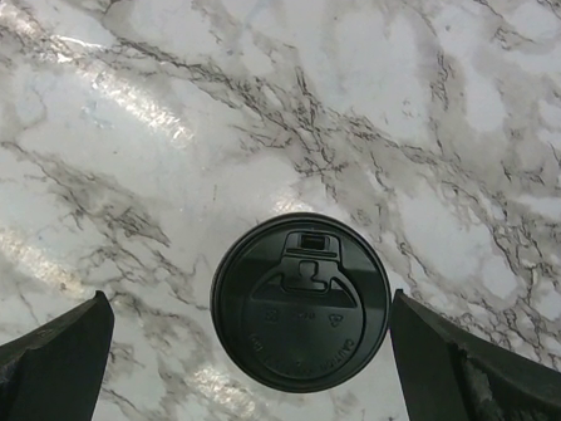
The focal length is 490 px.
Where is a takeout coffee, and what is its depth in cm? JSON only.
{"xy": [300, 302], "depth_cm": 23.9}
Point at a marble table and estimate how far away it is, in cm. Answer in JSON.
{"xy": [53, 92], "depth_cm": 34.4}
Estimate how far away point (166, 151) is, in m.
0.35
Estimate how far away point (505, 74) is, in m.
0.36
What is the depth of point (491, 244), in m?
0.36
